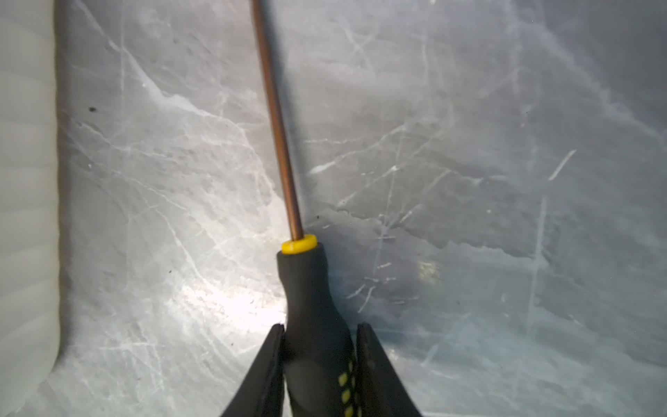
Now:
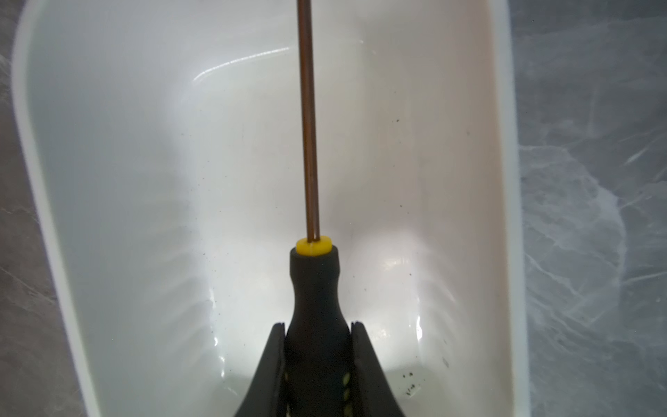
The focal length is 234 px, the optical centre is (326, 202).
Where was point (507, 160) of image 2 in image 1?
moved
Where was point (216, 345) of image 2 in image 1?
out of view
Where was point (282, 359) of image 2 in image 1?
on the gripper
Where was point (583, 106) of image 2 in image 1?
[271, 78]
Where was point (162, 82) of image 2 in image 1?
out of view
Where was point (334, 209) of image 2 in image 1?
out of view
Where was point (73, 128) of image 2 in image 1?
out of view
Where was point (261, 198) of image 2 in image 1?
out of view
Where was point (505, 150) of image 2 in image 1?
moved
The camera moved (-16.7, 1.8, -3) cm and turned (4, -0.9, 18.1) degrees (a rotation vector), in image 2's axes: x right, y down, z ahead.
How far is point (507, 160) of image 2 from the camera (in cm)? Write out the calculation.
In image 1: it moved, so can't triangulate
Depth by eye: about 6.8 cm
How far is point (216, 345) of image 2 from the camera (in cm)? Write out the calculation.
In image 1: out of view, so can't triangulate
Depth by eye: about 15.3 cm
